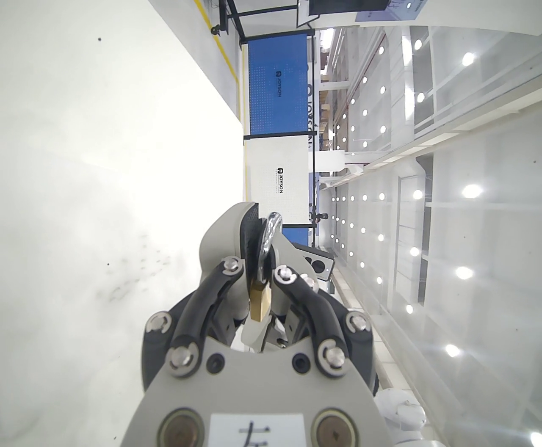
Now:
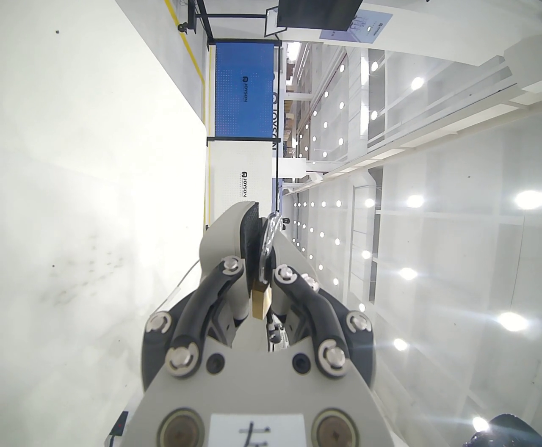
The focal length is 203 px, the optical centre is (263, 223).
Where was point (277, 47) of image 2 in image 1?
[310, 37]
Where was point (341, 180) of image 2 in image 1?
[384, 171]
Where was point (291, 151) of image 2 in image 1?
[327, 143]
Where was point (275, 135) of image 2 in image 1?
[311, 128]
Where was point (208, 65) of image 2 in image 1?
[242, 64]
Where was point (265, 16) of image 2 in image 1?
[296, 6]
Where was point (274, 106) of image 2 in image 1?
[309, 98]
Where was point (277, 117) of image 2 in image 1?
[313, 109]
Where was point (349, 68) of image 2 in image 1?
[389, 49]
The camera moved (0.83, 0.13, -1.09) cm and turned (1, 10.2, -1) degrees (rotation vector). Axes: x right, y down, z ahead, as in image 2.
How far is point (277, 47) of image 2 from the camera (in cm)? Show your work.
In image 1: (310, 37)
Lens distortion: too large to triangulate
Estimated depth ~ 281.2 cm
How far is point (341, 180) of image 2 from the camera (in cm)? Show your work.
In image 1: (384, 171)
Lens distortion: small
With the camera's turn undone = (384, 171) rotated by (-1, -10.2, 1) degrees = (340, 181)
Shift in x = 340 - 341 = -1 px, too small to triangulate
Estimated depth ~ 629.9 cm
